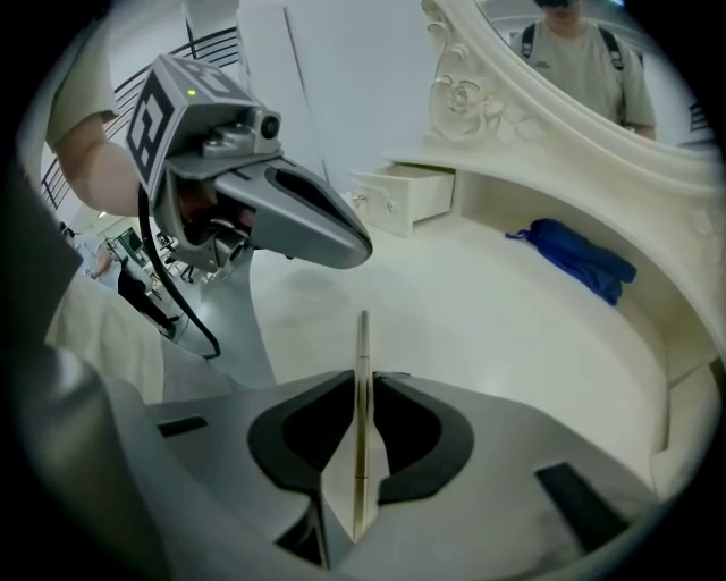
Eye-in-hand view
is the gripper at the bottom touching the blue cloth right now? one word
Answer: no
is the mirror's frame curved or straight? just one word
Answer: curved
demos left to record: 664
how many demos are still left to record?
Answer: there are 664 demos left to record.
How far away does pixel column 425, row 205 sit from the point where this was shot in centimeters?
Answer: Depth: 22.0 centimetres.
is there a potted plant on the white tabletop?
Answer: no, there's no potted plant on the tabletop.
